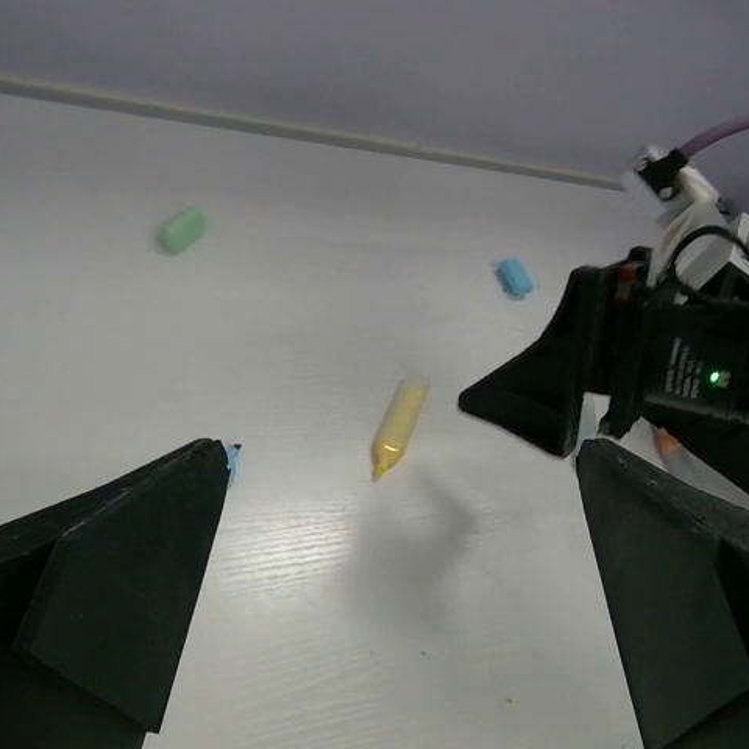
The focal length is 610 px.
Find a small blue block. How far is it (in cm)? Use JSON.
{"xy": [511, 272], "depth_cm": 62.6}
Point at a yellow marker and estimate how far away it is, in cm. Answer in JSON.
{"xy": [397, 428], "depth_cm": 47.5}
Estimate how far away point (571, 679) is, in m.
0.429
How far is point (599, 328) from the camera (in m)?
0.296
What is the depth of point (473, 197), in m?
0.695
